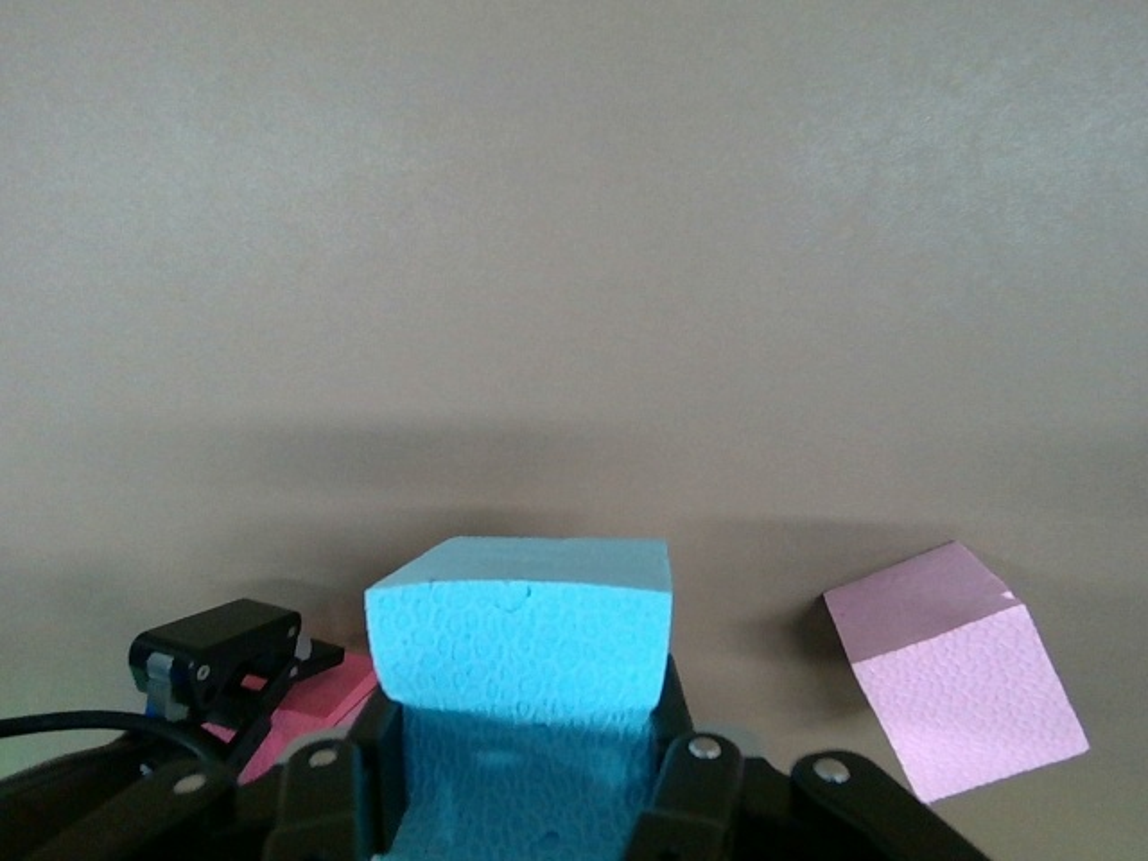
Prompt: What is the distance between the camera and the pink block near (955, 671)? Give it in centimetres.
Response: 23 cm

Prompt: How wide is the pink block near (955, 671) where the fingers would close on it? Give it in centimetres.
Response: 6 cm

